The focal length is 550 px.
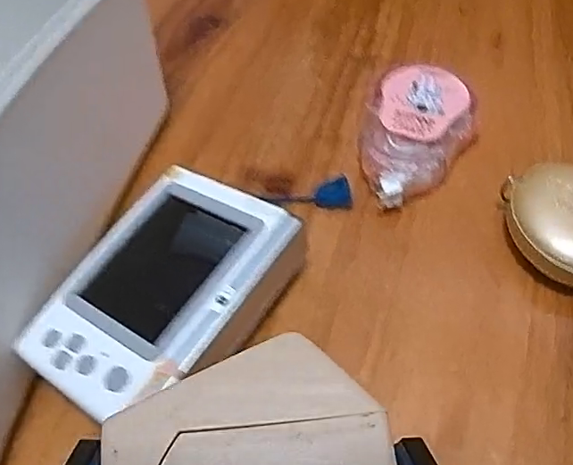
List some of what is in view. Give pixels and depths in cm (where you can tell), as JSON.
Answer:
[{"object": "bin", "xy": [31, 105], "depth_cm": 15.7}, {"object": "small blue tag", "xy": [330, 192], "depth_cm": 21.7}, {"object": "beige plastic box", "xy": [254, 453], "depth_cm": 10.1}, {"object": "pink-lidded clear container", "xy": [419, 132]}, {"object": "gold oval case", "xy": [571, 226], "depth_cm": 18.0}]

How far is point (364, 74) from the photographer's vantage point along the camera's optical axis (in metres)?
0.271

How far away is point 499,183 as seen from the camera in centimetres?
21.7

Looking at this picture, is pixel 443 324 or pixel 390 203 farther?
pixel 390 203

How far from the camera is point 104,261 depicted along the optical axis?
0.593 feet

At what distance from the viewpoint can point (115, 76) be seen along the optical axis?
205mm

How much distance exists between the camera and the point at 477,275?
0.191 m

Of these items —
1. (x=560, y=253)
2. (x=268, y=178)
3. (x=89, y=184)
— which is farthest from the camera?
(x=268, y=178)

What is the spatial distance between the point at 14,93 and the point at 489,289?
17.0 cm

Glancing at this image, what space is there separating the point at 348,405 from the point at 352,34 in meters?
0.242

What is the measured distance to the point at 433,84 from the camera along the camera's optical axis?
9.19 inches

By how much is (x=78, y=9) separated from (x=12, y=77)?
1.58 inches

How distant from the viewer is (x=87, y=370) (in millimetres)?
155

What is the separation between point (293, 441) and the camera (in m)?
0.102

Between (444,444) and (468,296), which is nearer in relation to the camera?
(444,444)

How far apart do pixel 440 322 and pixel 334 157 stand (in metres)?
0.088

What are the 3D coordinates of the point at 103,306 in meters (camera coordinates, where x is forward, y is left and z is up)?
(0.169, 0.059, -0.023)

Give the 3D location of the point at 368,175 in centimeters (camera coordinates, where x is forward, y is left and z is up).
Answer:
(21.8, -3.3, 2.3)
